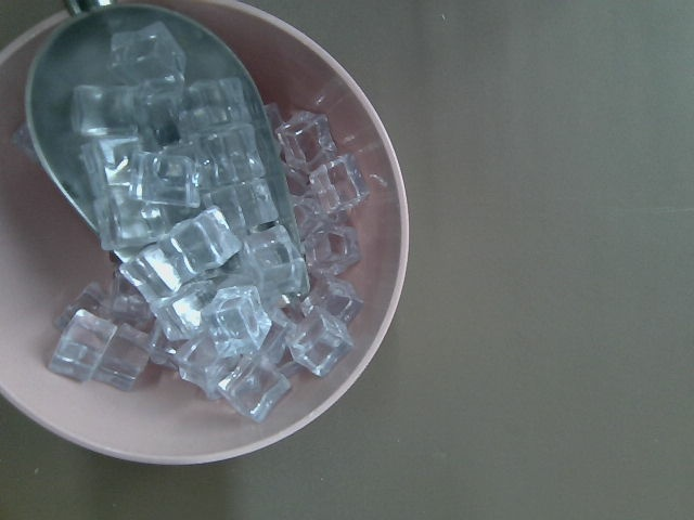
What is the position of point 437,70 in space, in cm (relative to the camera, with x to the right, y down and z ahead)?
(5.5, -11.6, 30.9)

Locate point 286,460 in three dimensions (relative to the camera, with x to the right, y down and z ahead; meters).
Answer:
(-0.040, 0.130, 0.322)

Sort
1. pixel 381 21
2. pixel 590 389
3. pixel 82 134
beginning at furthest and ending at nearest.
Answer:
pixel 590 389
pixel 381 21
pixel 82 134

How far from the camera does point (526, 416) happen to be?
32.9 cm

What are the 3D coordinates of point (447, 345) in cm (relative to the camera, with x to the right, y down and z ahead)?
(6.4, 5.6, 32.2)

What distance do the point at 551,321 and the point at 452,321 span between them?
0.065 metres

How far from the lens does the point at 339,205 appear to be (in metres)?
0.262

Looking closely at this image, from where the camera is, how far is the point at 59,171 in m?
0.215

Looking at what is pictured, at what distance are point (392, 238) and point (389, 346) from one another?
0.364 ft

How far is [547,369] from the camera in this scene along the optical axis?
1.073 ft

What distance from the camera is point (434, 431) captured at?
32.6cm

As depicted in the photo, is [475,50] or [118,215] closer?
[118,215]

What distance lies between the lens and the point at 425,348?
0.321m

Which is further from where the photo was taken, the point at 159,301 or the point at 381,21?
the point at 381,21

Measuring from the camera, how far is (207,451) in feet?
0.732

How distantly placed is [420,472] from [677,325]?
0.640 ft

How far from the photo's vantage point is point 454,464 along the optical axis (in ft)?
1.077

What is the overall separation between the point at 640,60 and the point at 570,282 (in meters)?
0.147

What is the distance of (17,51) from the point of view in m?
0.204

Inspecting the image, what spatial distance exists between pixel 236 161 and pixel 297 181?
4.9 centimetres

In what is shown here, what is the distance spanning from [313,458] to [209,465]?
66 millimetres

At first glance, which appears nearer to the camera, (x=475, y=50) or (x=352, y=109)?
(x=352, y=109)

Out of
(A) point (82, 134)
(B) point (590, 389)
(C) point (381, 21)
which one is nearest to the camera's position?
(A) point (82, 134)
